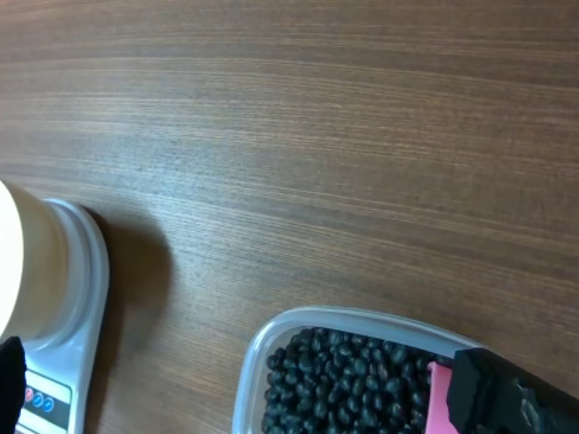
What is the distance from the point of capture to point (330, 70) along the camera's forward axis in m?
0.358

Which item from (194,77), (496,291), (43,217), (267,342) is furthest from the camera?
(194,77)

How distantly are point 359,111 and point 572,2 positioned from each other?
0.490 feet

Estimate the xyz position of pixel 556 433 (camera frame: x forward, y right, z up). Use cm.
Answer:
(7.2, 4.0, -3.2)

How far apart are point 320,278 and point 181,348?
13.4 cm

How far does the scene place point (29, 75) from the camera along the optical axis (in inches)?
19.17

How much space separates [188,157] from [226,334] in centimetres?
15.6

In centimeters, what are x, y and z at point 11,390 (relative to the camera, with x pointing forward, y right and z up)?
(8.5, -5.5, -3.5)

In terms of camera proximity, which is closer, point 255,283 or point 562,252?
point 562,252

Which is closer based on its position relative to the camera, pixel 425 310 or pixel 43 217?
pixel 425 310

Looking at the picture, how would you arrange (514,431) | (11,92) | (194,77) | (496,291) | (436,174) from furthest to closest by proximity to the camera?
(11,92), (194,77), (436,174), (496,291), (514,431)

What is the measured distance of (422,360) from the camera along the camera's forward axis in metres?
0.265

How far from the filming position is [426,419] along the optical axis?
0.255 meters

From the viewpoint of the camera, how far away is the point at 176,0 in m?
0.424

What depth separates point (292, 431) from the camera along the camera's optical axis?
0.876 ft

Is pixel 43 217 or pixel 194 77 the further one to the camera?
pixel 194 77

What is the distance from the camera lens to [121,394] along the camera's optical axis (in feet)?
1.271

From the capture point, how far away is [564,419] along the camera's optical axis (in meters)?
0.071

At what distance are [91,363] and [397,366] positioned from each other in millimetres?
269

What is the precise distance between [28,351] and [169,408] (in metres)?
0.143

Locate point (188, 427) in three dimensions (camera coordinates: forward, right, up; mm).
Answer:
(361, -82, -170)

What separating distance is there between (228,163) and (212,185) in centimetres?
2.4

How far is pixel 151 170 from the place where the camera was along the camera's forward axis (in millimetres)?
407
